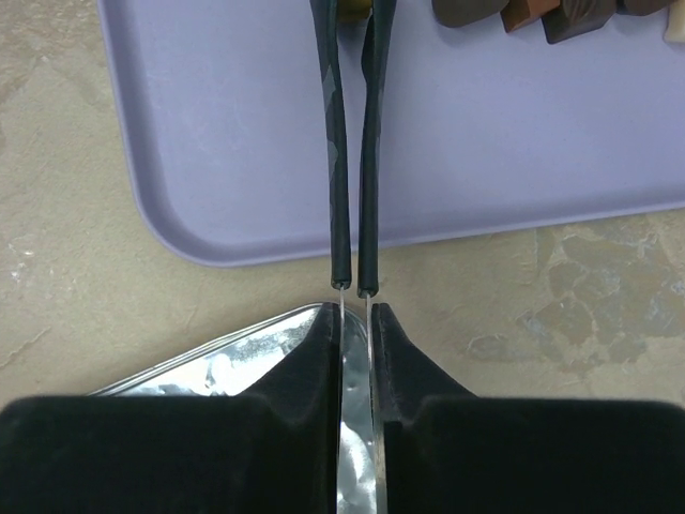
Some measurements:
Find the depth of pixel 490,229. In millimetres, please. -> Roughly 203 millimetres
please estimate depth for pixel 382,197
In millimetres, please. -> Roughly 205 millimetres
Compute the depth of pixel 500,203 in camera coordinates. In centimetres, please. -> Roughly 20.8 centimetres
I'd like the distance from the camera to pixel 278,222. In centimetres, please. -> Roughly 20.4 centimetres
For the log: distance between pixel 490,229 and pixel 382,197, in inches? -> Roughly 2.0 inches
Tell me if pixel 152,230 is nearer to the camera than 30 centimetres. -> Yes
